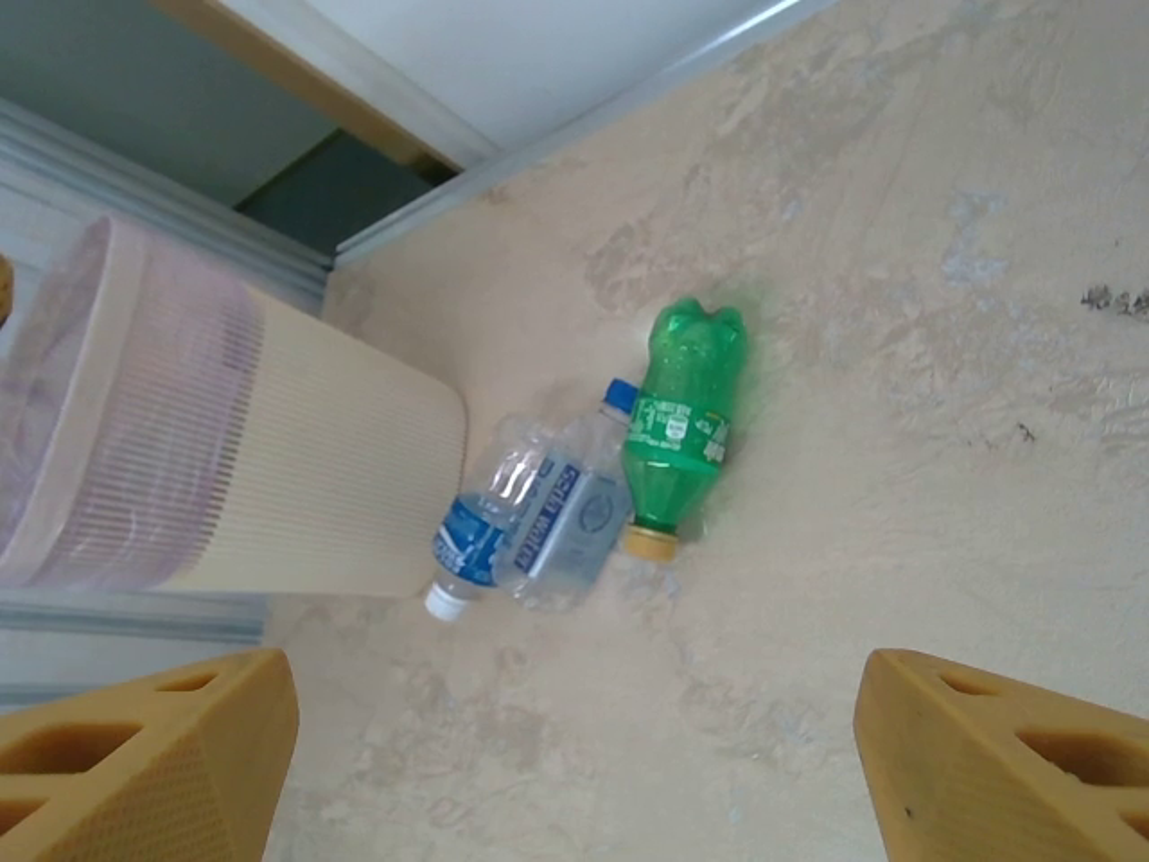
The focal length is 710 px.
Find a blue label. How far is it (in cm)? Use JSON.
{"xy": [469, 539], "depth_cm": 50.3}
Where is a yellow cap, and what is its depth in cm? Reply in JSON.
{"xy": [643, 543], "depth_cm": 42.0}
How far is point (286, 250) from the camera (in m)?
0.92
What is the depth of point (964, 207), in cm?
39.1
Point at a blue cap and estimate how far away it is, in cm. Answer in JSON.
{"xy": [620, 395], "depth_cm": 46.9}
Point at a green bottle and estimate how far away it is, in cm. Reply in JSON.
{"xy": [684, 412], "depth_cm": 41.3}
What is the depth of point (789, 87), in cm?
49.8
